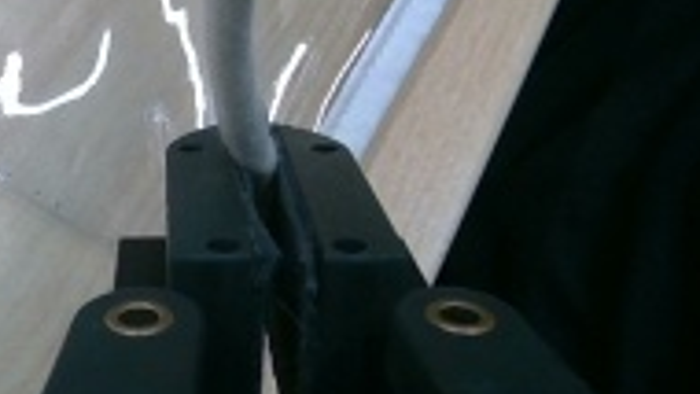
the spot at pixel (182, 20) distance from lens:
6.6 inches
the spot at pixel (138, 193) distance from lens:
5.8 inches
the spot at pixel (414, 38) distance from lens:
7.0 inches
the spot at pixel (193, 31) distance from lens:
6.6 inches
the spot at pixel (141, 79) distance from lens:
6.3 inches
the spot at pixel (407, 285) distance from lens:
3.4 inches
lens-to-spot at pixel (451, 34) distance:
7.1 inches
